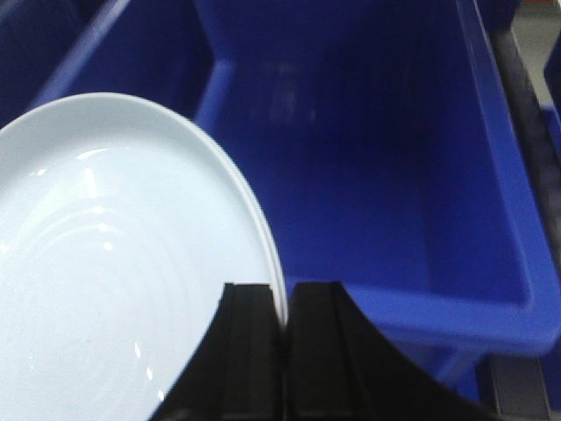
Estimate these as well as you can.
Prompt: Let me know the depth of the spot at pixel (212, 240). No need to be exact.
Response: 14 centimeters

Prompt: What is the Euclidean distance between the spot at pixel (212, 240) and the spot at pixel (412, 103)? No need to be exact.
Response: 49 centimeters

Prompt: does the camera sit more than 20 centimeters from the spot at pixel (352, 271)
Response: yes

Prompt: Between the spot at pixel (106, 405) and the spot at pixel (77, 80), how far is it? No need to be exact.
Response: 29 centimeters

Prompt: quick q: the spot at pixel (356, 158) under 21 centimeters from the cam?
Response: no

